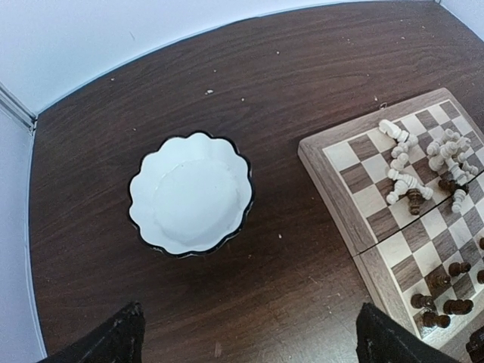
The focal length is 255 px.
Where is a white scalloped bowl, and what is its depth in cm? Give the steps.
Pixel: (190, 193)
Endpoints: (139, 234), (242, 156)
Size in pixels = sqrt((242 - 139)^2 + (234 - 156)^2) = 129 px
Real size ≈ 13.5 cm
Depth = focal length * real size / size in pixels = 255 * 13.5 / 129 = 26.7 cm
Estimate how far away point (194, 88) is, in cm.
37.1
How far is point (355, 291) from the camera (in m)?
0.241
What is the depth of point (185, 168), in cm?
30.1
